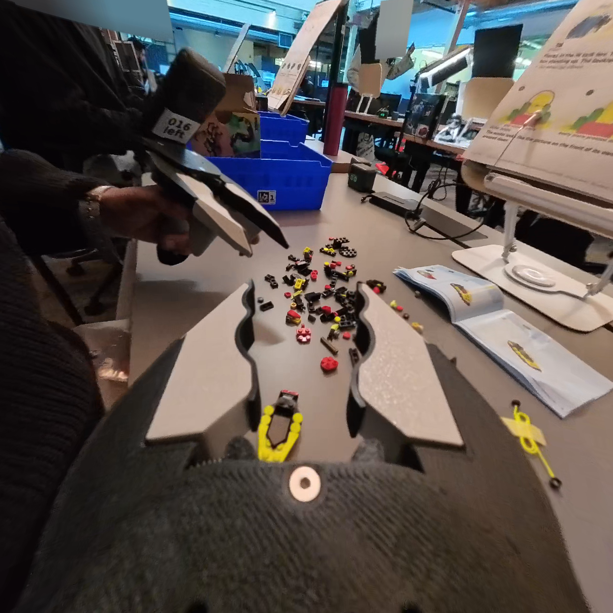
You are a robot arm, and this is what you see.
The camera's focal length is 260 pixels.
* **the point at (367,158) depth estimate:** 3267 mm
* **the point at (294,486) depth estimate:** 51 mm
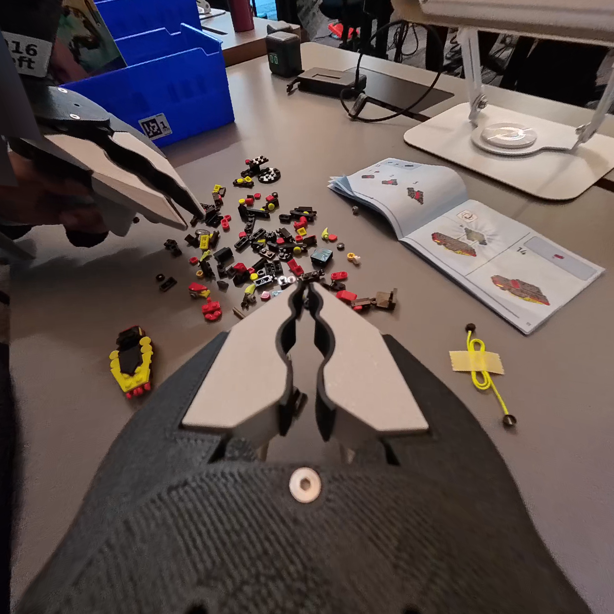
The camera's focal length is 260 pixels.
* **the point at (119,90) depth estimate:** 357 mm
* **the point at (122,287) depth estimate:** 266 mm
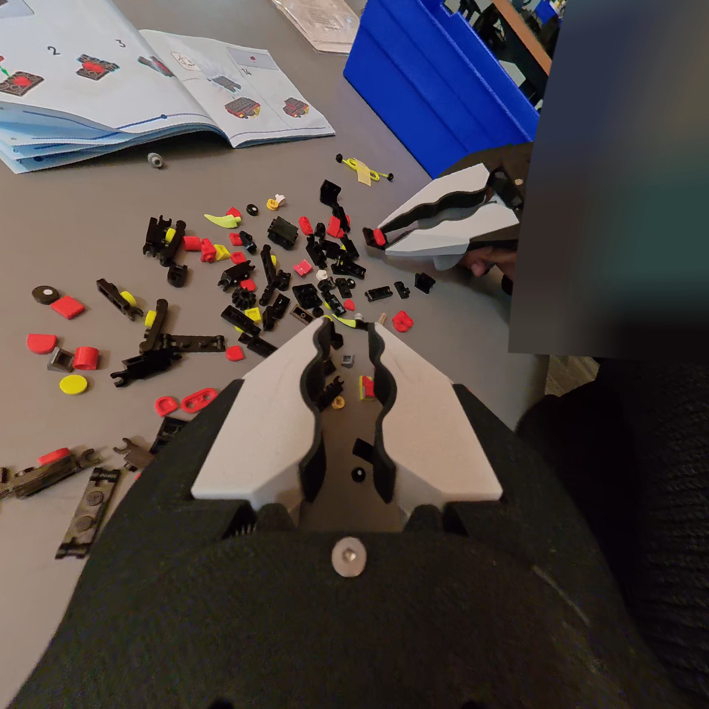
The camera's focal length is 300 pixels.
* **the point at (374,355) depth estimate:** 128 mm
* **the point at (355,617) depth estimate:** 43 mm
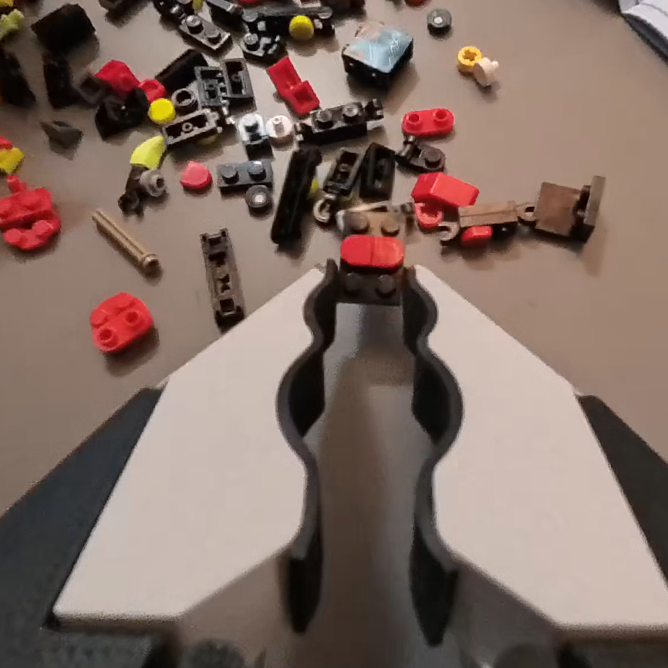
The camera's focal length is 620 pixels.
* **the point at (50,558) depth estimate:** 72 mm
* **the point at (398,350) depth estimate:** 167 mm
